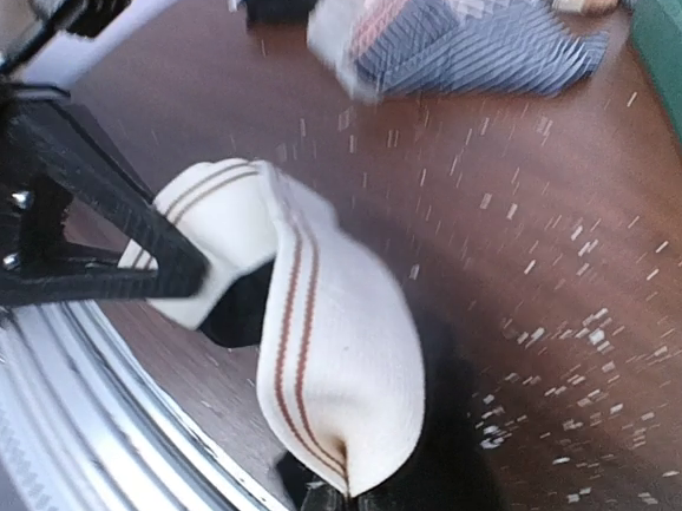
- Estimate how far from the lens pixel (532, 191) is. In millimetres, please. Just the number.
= 253
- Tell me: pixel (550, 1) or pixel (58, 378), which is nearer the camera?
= pixel (58, 378)
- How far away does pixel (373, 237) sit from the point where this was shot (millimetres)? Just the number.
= 254
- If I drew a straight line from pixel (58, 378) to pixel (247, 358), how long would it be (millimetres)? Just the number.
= 161
